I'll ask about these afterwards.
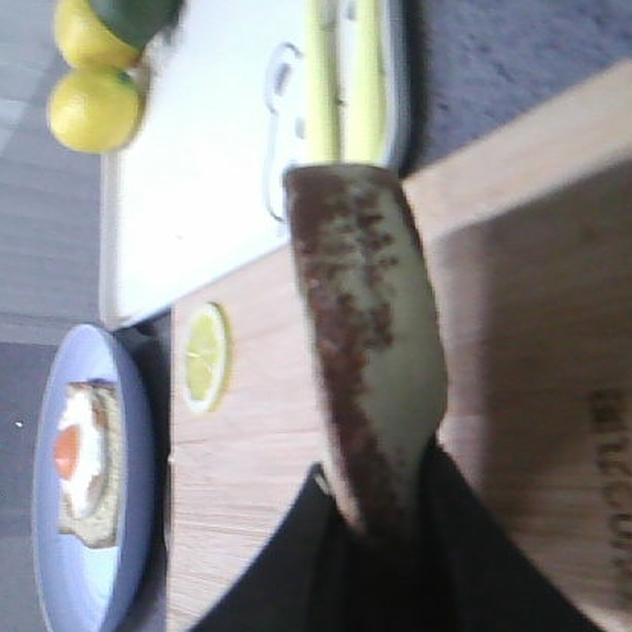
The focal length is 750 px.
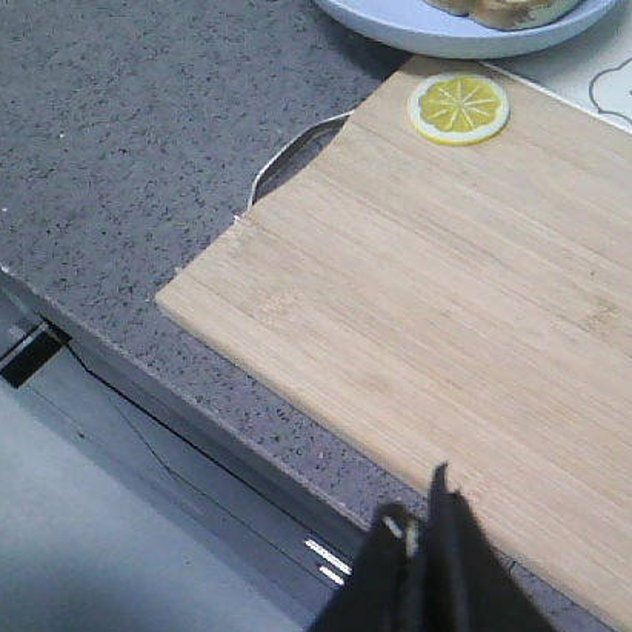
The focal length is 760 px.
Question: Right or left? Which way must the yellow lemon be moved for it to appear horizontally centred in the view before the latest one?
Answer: Right

